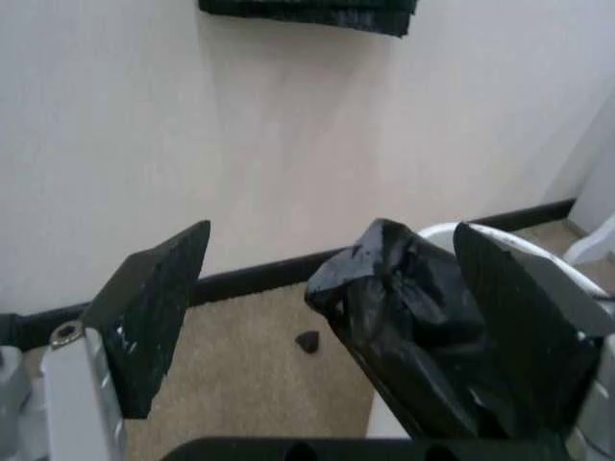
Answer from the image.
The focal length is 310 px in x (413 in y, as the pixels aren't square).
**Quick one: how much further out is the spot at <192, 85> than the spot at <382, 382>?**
153 millimetres

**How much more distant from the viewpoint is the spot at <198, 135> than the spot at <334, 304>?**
126 millimetres

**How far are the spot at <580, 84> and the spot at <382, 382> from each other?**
830 millimetres

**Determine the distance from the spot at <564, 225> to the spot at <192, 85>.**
1108 millimetres

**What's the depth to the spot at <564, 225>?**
963 millimetres

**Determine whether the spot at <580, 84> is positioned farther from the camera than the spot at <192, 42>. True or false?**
True

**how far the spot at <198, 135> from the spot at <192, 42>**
103 millimetres

